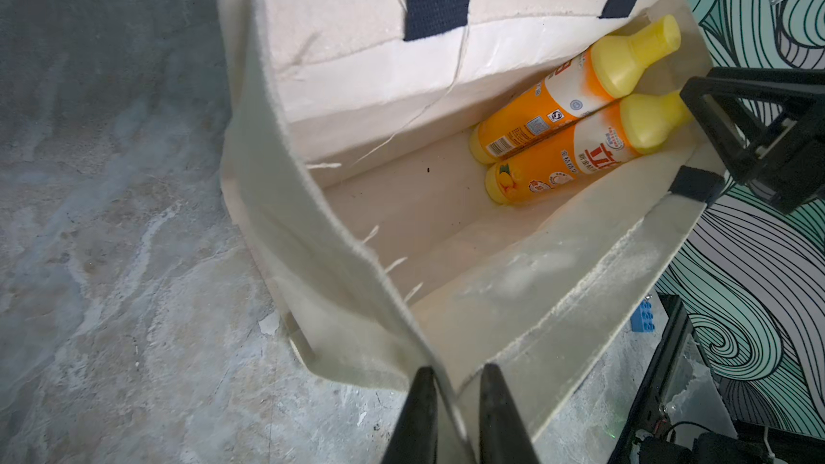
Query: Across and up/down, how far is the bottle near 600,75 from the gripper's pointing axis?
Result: 12.5 cm right; 4.7 cm up
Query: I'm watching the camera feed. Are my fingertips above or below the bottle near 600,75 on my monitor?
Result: below
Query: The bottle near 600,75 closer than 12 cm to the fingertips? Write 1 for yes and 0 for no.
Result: 0
